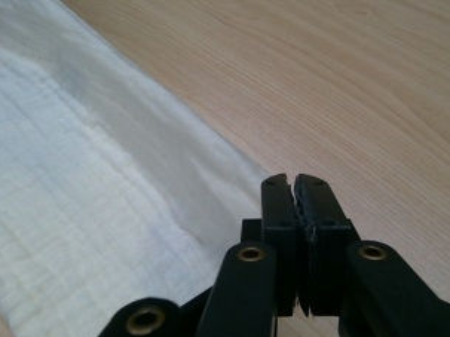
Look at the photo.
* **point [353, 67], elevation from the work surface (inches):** 0.0
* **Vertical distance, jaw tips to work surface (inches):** 2.0
